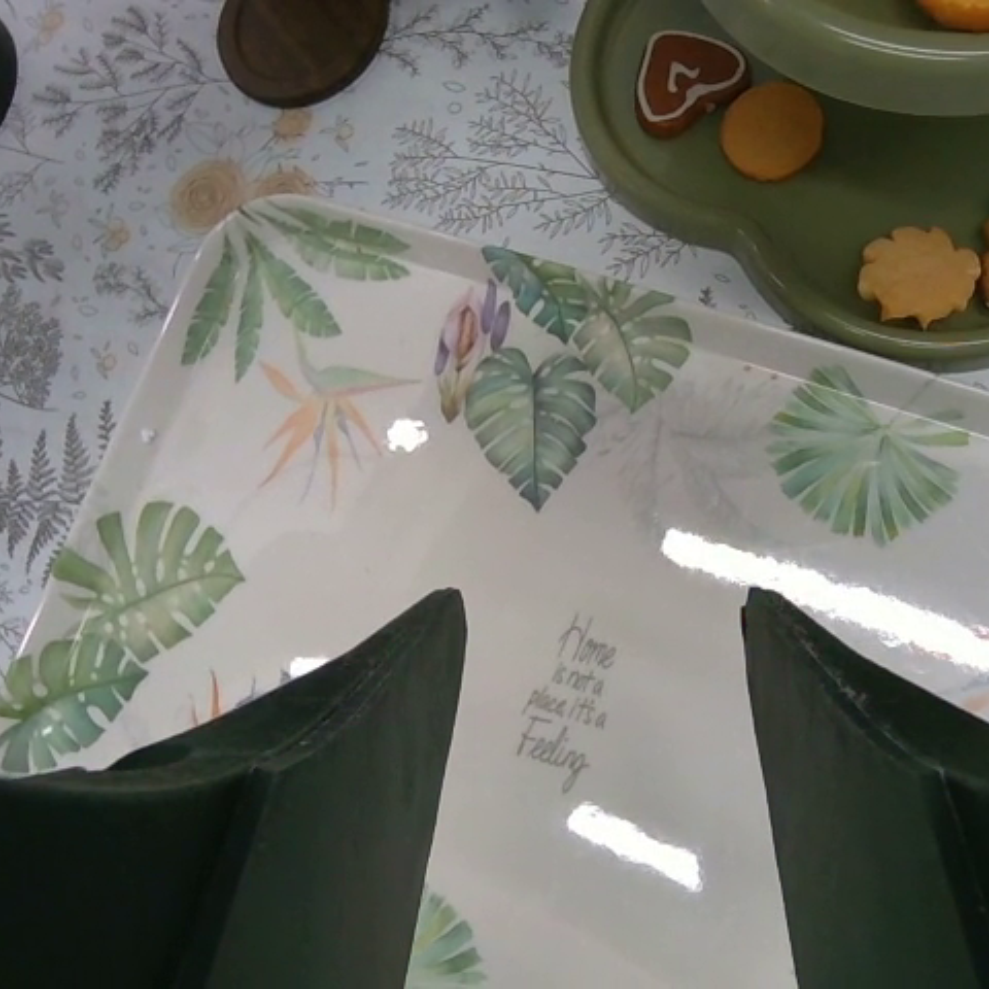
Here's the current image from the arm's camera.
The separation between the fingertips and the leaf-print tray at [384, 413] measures 9 inches.
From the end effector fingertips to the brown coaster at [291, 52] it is 15 inches.
